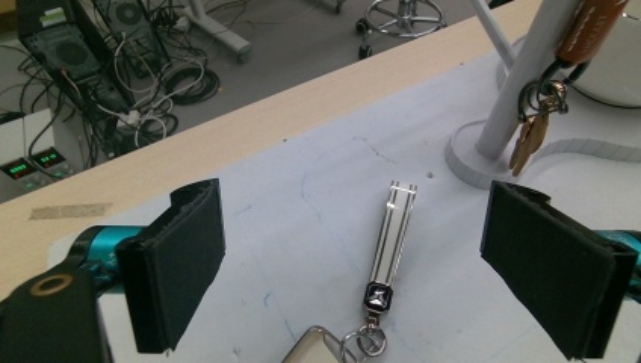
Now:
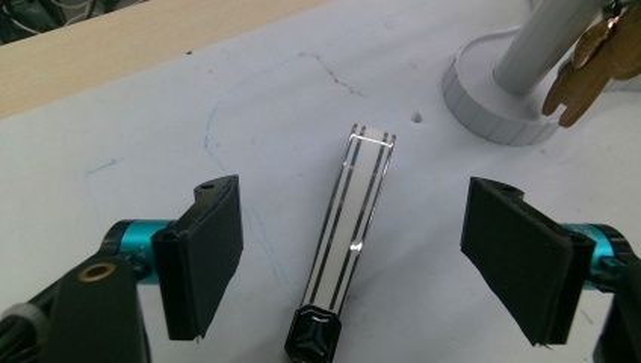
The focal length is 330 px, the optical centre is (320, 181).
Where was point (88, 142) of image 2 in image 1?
[233, 196]
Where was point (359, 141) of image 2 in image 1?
[395, 190]
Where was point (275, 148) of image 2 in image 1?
[344, 196]
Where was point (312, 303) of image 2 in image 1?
[375, 280]
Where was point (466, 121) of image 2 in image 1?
[461, 176]
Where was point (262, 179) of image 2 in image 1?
[338, 214]
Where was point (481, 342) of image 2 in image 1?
[476, 304]
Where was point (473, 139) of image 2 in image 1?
[467, 187]
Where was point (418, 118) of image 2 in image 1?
[430, 175]
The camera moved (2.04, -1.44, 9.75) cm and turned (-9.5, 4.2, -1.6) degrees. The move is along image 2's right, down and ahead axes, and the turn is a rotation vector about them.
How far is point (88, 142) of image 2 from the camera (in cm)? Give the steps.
Match in image 1: (233, 196)
Lens distortion: small
Without the rotation = (233, 196) rotated by (9.5, -4.2, 1.6) degrees = (206, 138)
Shift in x = 206 - 88 = 118 px
Pixels from centre = 206 - 320 = -114 px
Depth = (focal length × move right - pixels from centre × move ahead) / shift = (330 × 2.04 - (-114) × 9.75) / 118 = (673.2 - (-1111.5)) / 118 = 1784.7 / 118 = 15.1 cm
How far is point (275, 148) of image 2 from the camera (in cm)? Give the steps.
Match in image 1: (344, 196)
Lens distortion: small
Without the rotation = (344, 196) rotated by (9.5, -4.2, 1.6) degrees = (320, 141)
Shift in x = 320 - 275 = 45 px
Pixels from centre = 320 - 320 = 0 px
Depth = (focal length × move right - pixels from centre × move ahead) / shift = (330 × 2.04 - 0 × 9.75) / 45 = (673.2 - 0) / 45 = 673.2 / 45 = 15.0 cm
